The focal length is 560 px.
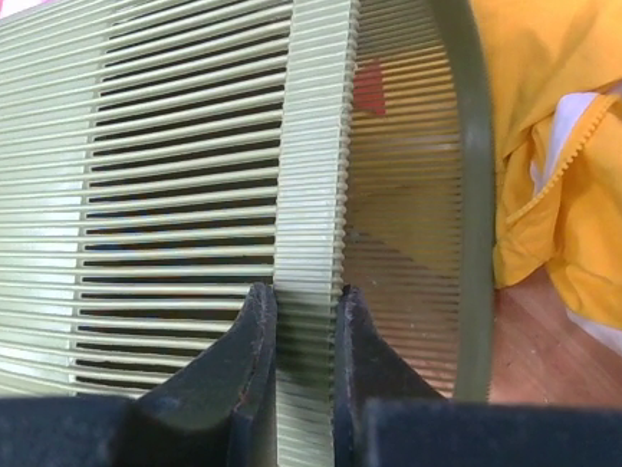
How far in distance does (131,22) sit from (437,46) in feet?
0.555

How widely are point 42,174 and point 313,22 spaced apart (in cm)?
12.1

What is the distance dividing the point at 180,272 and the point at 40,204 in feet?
0.236

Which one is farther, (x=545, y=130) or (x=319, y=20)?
(x=545, y=130)

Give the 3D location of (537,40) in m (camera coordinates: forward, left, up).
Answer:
(0.298, -0.125, 0.106)

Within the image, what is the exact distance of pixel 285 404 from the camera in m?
0.140

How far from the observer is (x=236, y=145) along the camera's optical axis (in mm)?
165

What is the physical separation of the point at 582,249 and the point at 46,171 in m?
0.256

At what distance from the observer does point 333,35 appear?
0.147 meters

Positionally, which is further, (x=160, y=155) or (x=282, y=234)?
(x=160, y=155)

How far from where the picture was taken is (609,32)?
0.277m

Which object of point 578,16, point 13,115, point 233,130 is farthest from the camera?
point 578,16

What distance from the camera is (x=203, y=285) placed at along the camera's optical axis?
0.550 feet

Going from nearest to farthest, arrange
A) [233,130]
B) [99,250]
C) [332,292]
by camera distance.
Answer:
[332,292]
[233,130]
[99,250]

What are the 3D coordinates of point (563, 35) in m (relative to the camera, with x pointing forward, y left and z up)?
(0.293, -0.137, 0.107)

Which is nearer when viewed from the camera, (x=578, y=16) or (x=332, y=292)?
(x=332, y=292)

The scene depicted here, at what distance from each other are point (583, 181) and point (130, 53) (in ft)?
0.740

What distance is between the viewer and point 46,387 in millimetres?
200

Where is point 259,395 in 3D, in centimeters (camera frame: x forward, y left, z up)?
(8.3, 0.8, -2.4)

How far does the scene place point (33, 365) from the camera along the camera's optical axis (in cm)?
20.3

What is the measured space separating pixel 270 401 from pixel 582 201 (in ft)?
0.810

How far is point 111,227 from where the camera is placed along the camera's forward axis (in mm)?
190

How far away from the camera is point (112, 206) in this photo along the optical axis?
191 millimetres
